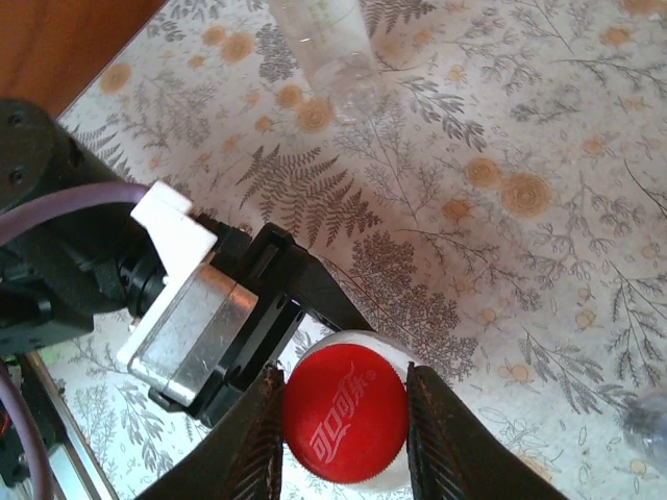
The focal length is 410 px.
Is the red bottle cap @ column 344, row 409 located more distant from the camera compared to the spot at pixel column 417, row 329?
No
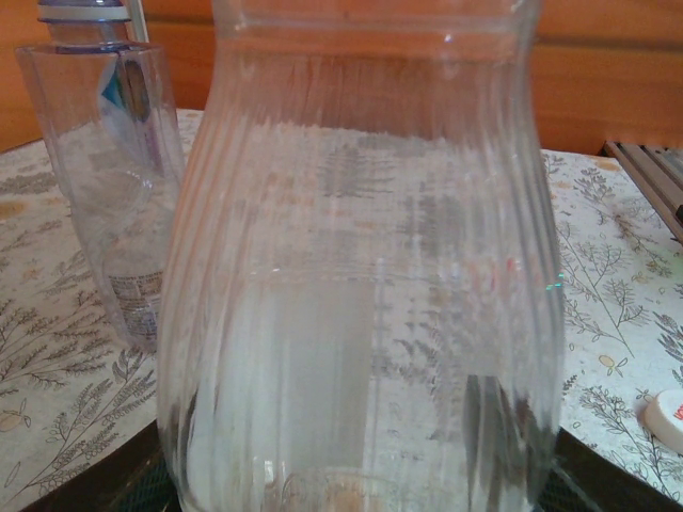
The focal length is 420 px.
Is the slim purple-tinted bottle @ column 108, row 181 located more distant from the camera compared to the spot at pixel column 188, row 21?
No
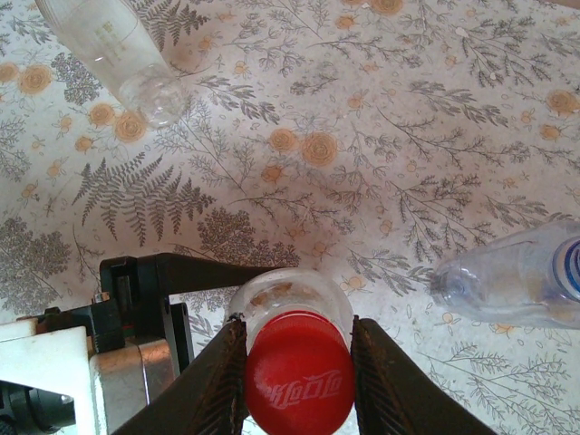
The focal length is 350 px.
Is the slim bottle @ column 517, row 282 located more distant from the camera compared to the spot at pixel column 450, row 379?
No
